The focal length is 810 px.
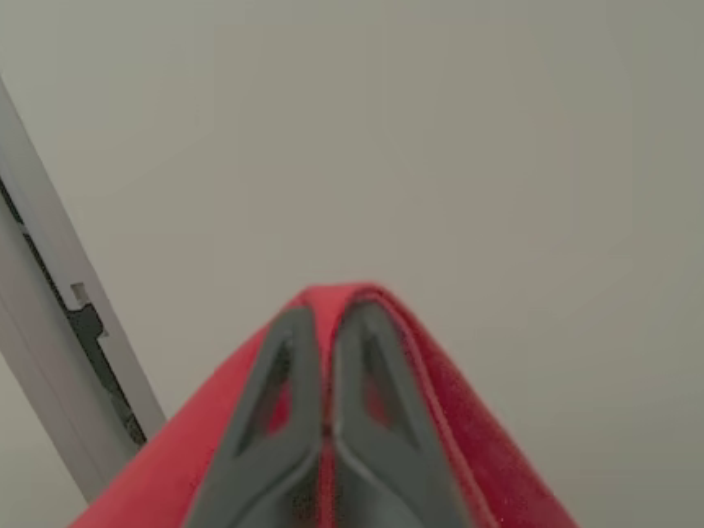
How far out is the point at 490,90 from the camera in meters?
0.332

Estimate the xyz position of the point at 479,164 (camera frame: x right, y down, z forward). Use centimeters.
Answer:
(5.4, -4.3, 34.7)

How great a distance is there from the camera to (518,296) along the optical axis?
37.3 centimetres

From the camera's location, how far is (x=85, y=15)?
1.124ft

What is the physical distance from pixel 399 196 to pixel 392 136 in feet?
0.093

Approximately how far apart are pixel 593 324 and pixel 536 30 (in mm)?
136

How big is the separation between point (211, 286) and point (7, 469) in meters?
0.184

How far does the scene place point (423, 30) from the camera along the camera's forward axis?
32.4 centimetres

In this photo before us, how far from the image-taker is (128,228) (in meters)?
0.392

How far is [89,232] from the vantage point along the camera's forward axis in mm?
399

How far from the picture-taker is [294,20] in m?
0.329

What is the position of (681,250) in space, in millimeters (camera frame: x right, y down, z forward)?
(139, -6, 346)

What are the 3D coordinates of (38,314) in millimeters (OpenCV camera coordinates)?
(-170, 27, 432)

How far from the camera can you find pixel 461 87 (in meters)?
0.333

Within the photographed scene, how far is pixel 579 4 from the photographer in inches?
12.25
